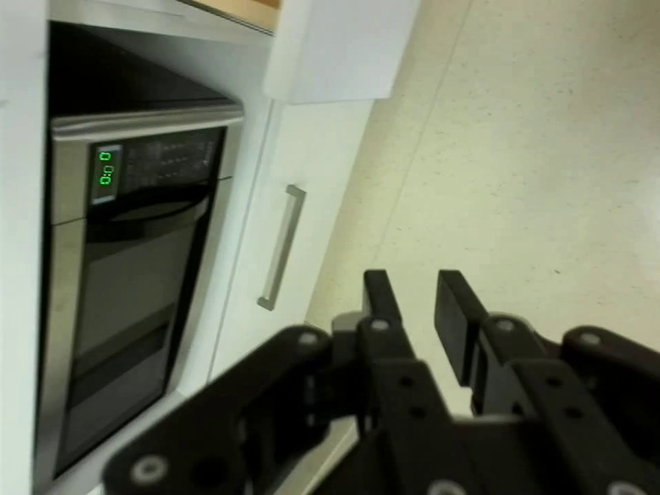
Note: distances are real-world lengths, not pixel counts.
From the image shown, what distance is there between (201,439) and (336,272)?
1.084 metres

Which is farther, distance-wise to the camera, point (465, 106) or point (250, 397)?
point (465, 106)

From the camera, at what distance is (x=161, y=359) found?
0.861m

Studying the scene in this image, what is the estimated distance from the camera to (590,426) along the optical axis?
8.6 cm

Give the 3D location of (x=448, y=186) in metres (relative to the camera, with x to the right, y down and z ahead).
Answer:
(0.238, -0.122, 1.021)

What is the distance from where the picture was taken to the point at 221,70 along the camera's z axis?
27.99 inches

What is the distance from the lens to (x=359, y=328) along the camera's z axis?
127 millimetres

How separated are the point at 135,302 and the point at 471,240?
0.653m

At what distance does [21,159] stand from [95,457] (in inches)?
24.96

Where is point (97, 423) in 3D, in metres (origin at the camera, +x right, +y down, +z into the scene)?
(-0.361, 0.273, 0.775)

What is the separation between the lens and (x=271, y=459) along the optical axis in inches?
4.15

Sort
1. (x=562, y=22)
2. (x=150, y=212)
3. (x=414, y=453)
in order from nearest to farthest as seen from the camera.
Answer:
1. (x=414, y=453)
2. (x=150, y=212)
3. (x=562, y=22)

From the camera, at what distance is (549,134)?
92.0 centimetres

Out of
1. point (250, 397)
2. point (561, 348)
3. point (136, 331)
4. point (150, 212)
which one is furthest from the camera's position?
point (136, 331)

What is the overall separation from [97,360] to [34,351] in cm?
23.8

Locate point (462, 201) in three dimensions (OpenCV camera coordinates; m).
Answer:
(0.264, -0.093, 1.017)

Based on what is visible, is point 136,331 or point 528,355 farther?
point 136,331

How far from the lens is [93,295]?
2.034 feet

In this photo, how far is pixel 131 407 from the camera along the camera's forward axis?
843 mm

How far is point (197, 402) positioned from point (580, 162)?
956 mm

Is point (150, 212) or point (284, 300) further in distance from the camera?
point (284, 300)

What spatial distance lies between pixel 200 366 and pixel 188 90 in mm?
515

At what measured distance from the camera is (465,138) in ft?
3.230
